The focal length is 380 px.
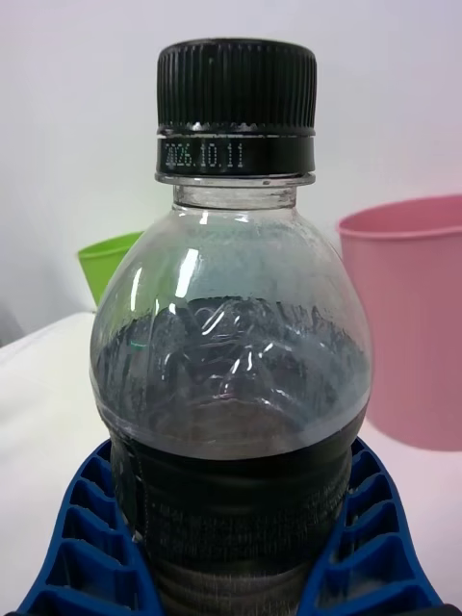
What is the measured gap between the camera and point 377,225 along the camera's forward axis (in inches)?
16.97

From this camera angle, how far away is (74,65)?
26.57 inches

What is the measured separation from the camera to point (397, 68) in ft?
1.31

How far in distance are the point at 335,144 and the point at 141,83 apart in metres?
0.34

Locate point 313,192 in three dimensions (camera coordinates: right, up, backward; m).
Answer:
(0.117, 0.161, -0.512)

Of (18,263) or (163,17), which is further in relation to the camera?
(18,263)

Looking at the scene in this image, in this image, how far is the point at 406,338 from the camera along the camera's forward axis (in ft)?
1.11

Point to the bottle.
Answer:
[233,366]

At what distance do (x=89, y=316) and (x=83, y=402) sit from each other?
0.48 meters

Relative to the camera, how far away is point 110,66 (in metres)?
0.63

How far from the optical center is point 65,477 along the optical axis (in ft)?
1.49

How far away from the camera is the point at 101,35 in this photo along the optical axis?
610 mm

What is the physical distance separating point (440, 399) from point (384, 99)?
0.33 meters

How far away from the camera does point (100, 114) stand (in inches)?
27.03

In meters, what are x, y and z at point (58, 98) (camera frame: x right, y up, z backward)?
(-0.332, 0.418, -0.736)

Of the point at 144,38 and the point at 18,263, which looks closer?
the point at 144,38

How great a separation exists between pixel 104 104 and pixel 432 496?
75.0 centimetres

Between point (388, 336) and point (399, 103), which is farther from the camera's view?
point (399, 103)
